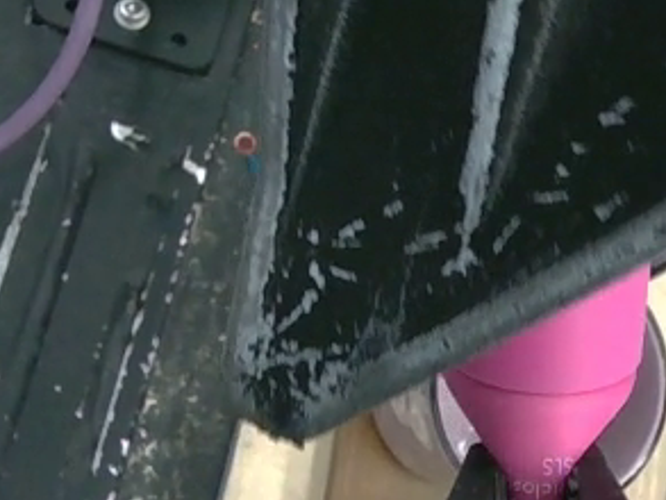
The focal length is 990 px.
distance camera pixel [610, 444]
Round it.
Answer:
Its depth is about 34 cm.
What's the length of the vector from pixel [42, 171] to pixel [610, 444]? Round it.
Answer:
I'd say 24 cm.
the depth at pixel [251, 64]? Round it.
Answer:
Depth: 44 cm.
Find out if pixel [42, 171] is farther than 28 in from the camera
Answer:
Nope
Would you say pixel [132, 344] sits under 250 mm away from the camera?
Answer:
Nope
